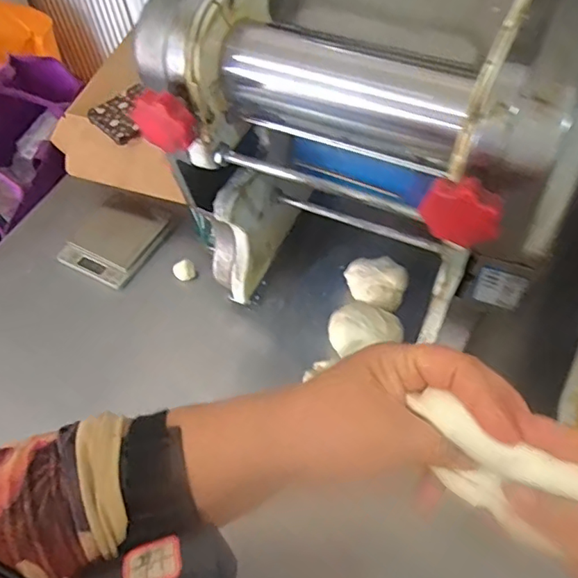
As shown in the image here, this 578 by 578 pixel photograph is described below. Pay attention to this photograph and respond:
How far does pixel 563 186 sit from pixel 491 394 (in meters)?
0.157

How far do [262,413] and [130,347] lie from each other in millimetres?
442

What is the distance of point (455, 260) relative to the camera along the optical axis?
17.14 inches

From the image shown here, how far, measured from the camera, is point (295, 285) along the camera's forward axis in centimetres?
65.7

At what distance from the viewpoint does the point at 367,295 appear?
60.5cm

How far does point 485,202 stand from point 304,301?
14.35 inches

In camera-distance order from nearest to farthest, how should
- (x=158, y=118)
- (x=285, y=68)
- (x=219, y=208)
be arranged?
(x=158, y=118), (x=285, y=68), (x=219, y=208)

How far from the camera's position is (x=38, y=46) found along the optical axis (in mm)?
1150

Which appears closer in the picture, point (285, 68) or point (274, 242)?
point (285, 68)

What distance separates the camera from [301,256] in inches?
26.97

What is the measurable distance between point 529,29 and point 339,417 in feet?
0.821

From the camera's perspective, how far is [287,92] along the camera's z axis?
404 mm

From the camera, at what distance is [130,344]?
2.255 ft

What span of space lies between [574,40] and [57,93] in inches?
34.42

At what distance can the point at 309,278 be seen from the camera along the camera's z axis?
659 millimetres

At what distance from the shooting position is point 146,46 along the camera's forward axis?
37.4 centimetres

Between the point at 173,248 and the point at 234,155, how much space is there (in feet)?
0.970

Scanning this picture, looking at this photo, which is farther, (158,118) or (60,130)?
(60,130)

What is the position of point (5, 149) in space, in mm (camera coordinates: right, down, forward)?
(-488, -240, 924)

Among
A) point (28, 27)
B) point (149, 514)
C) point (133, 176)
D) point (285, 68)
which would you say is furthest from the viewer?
point (28, 27)

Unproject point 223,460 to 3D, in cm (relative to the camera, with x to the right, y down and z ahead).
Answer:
(-3.4, 8.8, 27.6)

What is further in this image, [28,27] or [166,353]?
[28,27]

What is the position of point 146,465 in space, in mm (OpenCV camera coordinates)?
(-73, 90, 274)
